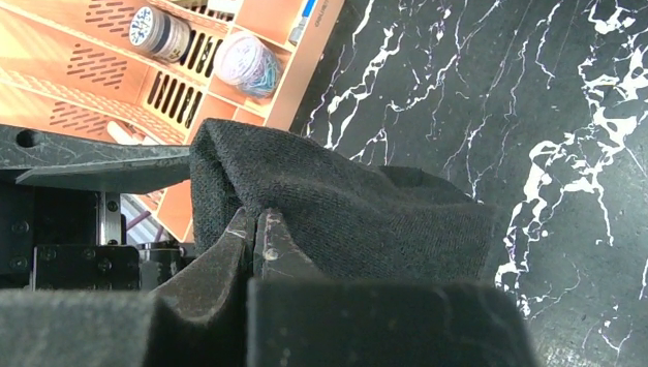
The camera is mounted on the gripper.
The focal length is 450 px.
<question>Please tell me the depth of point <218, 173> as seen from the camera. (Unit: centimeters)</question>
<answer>Depth: 16.3cm.</answer>
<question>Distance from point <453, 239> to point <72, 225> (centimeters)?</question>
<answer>17.9cm or so.</answer>
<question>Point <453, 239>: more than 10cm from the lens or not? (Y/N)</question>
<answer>Y</answer>
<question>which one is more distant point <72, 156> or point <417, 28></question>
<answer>Point <417, 28>, I'd say.</answer>
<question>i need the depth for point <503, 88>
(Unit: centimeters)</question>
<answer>It's roughly 40.5cm from the lens.</answer>
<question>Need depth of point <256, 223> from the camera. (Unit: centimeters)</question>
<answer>Somewhere near 12.6cm.</answer>
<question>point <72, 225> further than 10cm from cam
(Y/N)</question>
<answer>Y</answer>
